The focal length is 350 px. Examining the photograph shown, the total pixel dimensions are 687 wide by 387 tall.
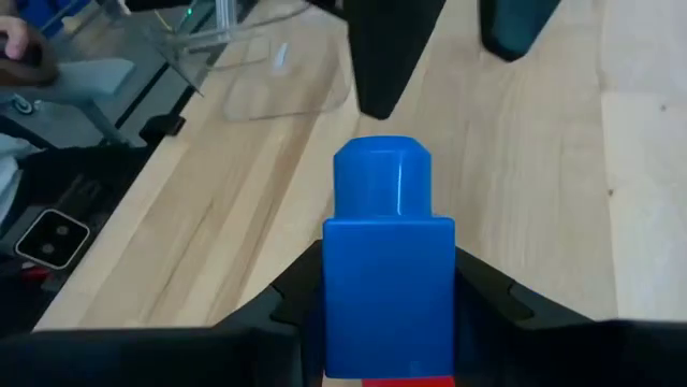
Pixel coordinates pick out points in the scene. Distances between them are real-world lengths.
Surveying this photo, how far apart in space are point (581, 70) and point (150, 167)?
1.393 ft

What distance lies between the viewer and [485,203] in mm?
247

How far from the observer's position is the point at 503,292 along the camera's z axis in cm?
7.1

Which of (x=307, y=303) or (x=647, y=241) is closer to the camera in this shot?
(x=307, y=303)

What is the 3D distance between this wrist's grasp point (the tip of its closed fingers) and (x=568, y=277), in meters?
0.160

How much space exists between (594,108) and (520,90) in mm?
57

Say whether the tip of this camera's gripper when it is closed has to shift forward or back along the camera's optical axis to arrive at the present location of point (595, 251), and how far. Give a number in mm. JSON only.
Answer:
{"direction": "forward", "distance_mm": 102}

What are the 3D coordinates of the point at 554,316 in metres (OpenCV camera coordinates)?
(0.037, 0.022, 0.061)

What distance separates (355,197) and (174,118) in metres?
0.384

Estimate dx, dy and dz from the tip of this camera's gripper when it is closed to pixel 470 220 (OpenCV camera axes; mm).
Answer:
(77, -1, 134)

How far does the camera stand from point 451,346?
0.082 metres

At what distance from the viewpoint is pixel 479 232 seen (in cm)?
23.6

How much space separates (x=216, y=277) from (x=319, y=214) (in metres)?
0.095

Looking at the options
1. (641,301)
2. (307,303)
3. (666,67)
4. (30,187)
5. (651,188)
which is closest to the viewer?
(307,303)

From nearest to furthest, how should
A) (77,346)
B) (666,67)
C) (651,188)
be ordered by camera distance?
(77,346) < (651,188) < (666,67)

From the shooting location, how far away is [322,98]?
1.170 ft

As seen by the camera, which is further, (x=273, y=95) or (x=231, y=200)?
(x=273, y=95)

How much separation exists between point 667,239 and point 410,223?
8.52 inches

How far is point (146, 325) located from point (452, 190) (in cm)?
25.6

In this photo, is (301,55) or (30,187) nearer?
(301,55)

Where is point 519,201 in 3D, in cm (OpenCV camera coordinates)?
(12.1, 0.4, 24.1)

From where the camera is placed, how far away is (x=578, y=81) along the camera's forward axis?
284 millimetres

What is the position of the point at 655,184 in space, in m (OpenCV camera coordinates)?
(0.202, -0.007, 0.223)

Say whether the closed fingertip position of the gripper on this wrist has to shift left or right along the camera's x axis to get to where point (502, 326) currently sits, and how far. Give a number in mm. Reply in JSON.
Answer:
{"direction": "right", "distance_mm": 18}

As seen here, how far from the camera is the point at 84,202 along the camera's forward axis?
1.085 feet

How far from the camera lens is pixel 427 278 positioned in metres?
0.080

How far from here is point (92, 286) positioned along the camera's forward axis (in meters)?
0.301
